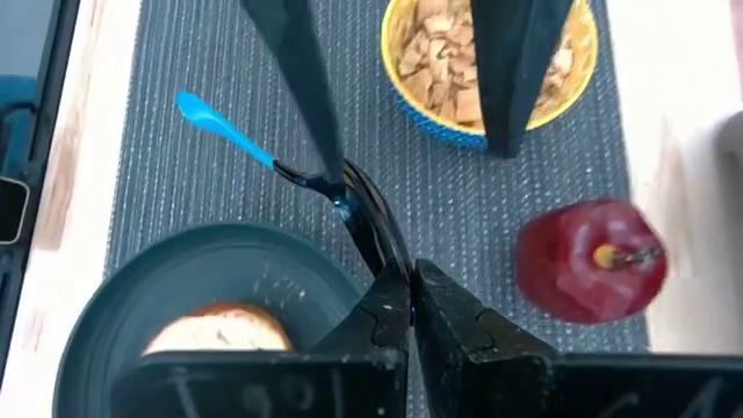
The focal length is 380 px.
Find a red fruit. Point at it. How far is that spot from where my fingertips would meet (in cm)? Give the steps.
Where the fingertips would meet: at (414, 276), depth ≈ 10.9 cm
Red fruit: at (589, 247), depth ≈ 17.3 cm
Ahead = object depth - fingertip depth = 17.3 - 10.9 = 6.4 cm
Right of the fingertips ≈ 8.7 cm
Down from the fingertips ≈ -0.2 cm
Distance = sqrt(ahead^2 + right^2 + down^2) = sqrt(6.4^2 + 8.7^2 + (-0.2)^2) = 10.8 cm
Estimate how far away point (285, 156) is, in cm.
26.6
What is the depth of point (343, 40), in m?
0.282
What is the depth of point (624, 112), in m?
0.261
